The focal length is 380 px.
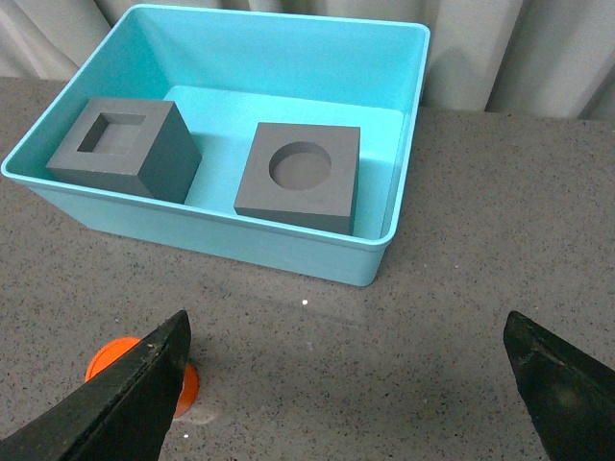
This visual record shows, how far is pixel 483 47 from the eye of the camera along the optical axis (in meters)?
0.369

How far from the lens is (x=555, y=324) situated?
308 mm

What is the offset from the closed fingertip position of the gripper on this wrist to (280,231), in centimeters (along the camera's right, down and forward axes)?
(-2.7, -2.5, 16.7)

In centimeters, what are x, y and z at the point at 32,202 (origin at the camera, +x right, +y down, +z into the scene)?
(-30.5, -3.7, 41.9)

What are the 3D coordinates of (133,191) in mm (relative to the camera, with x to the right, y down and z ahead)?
(-153, -38, 334)

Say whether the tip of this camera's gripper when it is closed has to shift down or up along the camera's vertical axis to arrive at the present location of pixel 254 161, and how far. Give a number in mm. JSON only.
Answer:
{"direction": "up", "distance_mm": 83}

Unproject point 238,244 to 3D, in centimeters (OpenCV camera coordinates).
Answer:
(-5.7, 0.8, 31.6)

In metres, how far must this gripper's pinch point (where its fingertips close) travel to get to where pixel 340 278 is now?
0.226

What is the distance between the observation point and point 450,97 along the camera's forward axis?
0.431 metres

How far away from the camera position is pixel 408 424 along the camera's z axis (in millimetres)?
282

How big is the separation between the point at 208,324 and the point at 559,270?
0.310 metres

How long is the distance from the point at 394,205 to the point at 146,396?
214mm

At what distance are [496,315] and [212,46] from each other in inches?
15.75

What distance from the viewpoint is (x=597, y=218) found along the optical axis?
35.2 centimetres

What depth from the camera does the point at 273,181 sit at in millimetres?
303

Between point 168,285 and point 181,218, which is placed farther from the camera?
point 168,285

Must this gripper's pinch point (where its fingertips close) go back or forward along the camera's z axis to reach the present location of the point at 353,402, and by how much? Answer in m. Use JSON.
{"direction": "forward", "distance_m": 0.192}

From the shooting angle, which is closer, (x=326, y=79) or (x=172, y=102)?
(x=172, y=102)

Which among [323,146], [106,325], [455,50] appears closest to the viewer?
[323,146]

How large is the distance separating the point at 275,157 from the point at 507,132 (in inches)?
10.46

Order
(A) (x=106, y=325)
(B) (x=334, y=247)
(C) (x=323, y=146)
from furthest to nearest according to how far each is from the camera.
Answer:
(A) (x=106, y=325)
(C) (x=323, y=146)
(B) (x=334, y=247)

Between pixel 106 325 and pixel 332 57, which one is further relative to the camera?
pixel 332 57

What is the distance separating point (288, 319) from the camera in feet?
1.079

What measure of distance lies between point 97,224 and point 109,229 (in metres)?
0.011

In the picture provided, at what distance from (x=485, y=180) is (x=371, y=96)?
0.508 ft

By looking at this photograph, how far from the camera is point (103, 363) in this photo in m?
0.244

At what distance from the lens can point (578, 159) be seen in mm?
386
